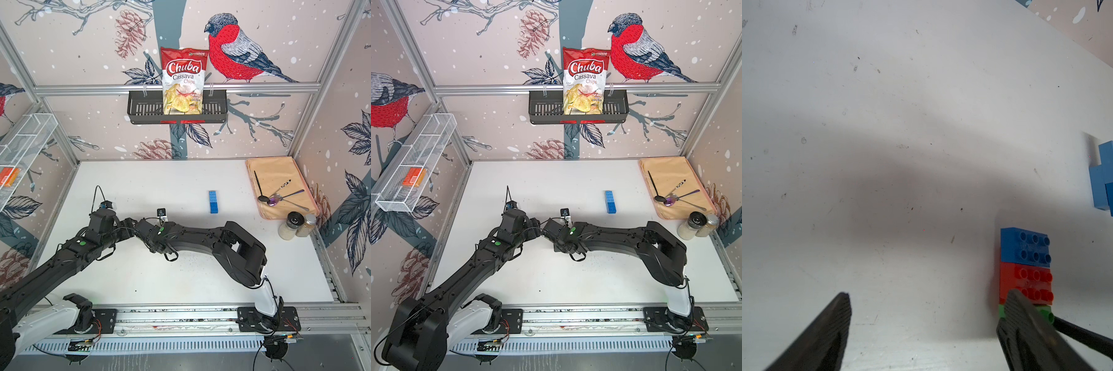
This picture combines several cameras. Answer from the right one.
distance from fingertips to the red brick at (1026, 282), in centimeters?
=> Something like 14.9 centimeters.
